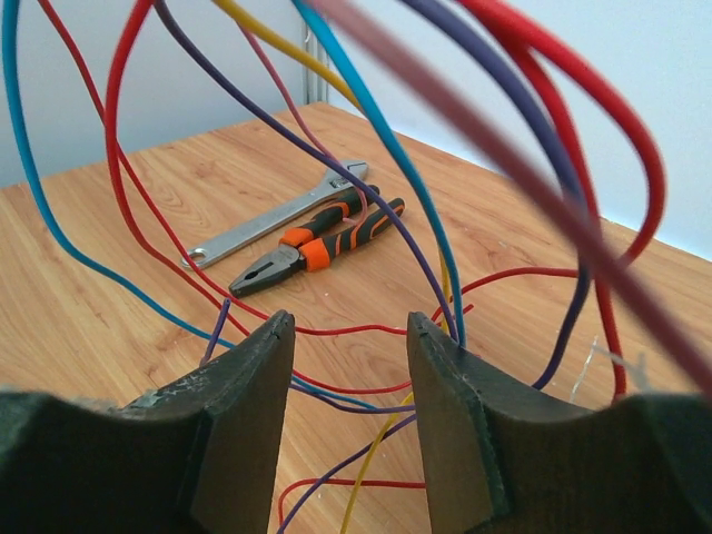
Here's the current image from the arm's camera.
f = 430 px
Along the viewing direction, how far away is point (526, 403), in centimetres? approximately 7.2 cm
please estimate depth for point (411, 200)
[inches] approximately 18.8 in
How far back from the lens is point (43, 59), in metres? approximately 0.469 m
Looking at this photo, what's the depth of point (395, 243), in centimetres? approximately 41.6 cm
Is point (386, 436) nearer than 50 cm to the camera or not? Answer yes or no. yes
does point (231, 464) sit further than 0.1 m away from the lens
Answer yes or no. no
